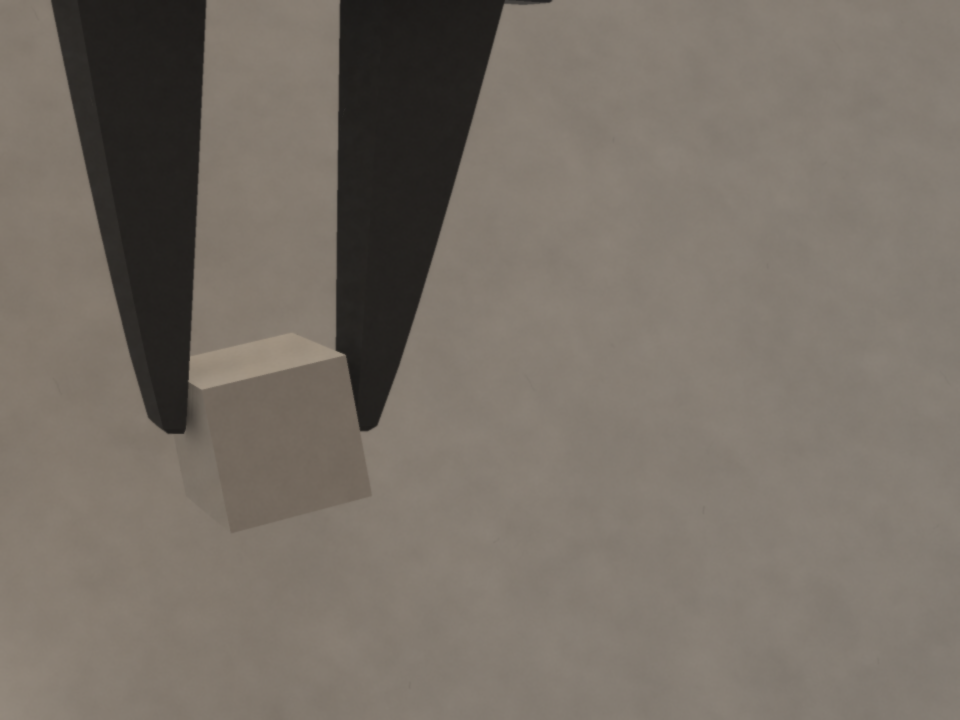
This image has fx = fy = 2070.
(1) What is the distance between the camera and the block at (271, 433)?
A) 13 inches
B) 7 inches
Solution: A)
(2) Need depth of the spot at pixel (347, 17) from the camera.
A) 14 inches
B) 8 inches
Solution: A)
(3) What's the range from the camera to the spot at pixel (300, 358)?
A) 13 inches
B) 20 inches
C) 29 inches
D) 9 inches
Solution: A)
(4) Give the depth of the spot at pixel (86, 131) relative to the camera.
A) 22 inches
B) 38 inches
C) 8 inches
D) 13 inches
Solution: D)
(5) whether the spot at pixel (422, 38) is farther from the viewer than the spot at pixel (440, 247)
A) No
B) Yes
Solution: A)
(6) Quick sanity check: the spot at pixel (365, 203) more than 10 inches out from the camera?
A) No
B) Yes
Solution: B)
